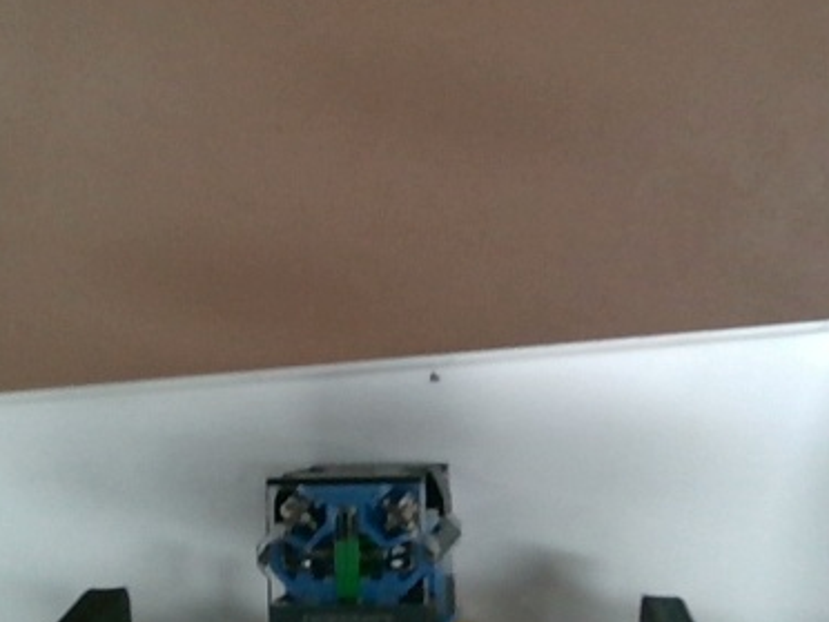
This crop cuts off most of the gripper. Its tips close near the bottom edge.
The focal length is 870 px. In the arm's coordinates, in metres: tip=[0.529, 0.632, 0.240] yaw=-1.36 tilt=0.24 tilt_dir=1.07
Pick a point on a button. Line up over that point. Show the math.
Button: at (362, 620)
Where the gripper would land: (399, 602)
Gap right in the picture: about -0.007 m
Gap up in the picture: about -0.004 m
Picture right, in the arm's axes = (cos(yaw), sin(yaw)) = (cos(-1.36), sin(-1.36)) = (0.209, -0.978)
Picture up, in the arm's axes = (-sin(yaw), cos(yaw)) = (0.978, 0.209)
Move = gap right * picture right + gap up * picture up = -0.007 * (0.209, -0.978) + (-0.004) * (0.978, 0.209) = (-0.005, 0.006) m
New position = tip + move = (0.529, 0.632) + (-0.005, 0.006) = (0.524, 0.638) m
Length of the move = sqrt((-0.005)^2 + 0.006^2) = 0.008 m
Already lined up (within 0.02 m)? 0.008 < 0.02, so yes
